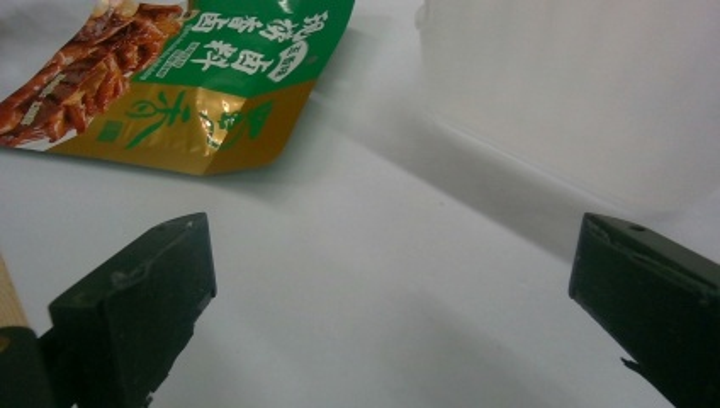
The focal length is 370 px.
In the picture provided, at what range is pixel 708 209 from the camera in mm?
156

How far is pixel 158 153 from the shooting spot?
201 mm

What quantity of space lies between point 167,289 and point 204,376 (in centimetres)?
8.6

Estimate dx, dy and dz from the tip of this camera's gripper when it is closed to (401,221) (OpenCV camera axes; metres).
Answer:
(0.010, 0.002, 0.055)

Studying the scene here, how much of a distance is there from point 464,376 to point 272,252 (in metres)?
0.093

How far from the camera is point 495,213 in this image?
165 mm

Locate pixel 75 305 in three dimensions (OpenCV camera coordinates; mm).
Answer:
(-41, 15, 53)

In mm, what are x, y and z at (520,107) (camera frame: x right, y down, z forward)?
(67, -40, 154)

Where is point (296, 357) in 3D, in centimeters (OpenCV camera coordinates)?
(-2.4, 5.8, 13.8)

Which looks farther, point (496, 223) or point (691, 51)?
point (496, 223)

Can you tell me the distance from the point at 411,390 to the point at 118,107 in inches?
8.85

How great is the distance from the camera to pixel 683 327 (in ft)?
0.204

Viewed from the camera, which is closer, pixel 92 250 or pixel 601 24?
pixel 601 24

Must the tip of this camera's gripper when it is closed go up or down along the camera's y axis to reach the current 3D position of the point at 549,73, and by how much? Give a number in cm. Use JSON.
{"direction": "up", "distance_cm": 5.4}

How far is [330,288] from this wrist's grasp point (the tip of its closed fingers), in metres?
0.054

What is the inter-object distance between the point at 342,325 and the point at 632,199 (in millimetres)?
129

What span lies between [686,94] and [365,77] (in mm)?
162

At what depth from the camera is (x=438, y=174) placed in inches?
7.12

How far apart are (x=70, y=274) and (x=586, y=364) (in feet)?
0.710

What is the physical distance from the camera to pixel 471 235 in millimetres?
160

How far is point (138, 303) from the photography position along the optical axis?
0.061 metres

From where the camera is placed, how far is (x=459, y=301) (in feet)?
0.472

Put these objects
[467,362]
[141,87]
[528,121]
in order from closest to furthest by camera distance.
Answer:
[467,362] < [528,121] < [141,87]

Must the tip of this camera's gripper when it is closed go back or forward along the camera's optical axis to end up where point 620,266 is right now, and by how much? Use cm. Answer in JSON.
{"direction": "back", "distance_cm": 3.9}

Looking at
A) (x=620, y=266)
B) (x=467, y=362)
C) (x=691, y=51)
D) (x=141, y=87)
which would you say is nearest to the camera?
(x=620, y=266)

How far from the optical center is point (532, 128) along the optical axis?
158 millimetres
